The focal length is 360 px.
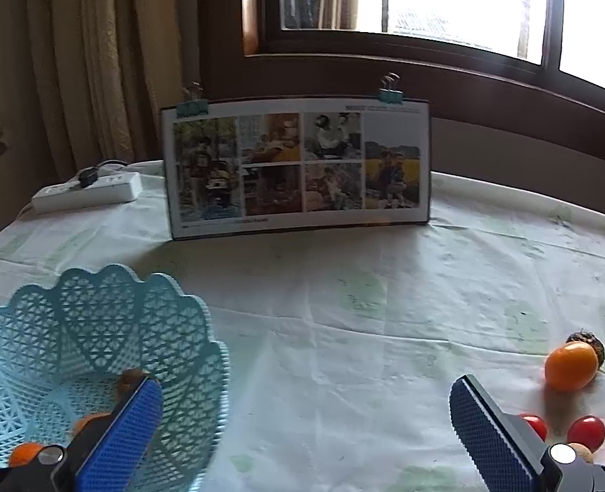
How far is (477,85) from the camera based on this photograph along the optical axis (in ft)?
2.102

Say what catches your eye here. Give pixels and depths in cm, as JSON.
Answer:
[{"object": "photo board", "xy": [299, 166], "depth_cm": 37.2}, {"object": "basket", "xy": [74, 329], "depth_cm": 22.7}]

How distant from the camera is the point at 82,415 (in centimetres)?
18.4

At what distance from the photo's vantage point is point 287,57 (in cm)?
70.8

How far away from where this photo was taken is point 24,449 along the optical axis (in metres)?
0.129

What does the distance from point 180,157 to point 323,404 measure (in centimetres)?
27.8

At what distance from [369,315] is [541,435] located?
0.529 ft

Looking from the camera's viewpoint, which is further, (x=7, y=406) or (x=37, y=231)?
(x=37, y=231)

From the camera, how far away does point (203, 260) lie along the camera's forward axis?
0.342 m

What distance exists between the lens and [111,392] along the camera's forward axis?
0.204 metres

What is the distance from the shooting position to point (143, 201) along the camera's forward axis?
1.525 feet

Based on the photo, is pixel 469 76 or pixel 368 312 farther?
pixel 469 76

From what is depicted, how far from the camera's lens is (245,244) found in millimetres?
367

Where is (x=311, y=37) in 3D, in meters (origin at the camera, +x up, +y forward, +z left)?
(0.517, 0.776, -0.021)

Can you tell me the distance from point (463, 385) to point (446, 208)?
37.7cm

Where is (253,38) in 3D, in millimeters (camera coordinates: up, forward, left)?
(496, 746, 116)

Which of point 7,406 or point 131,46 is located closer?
point 7,406

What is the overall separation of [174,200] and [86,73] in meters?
0.559
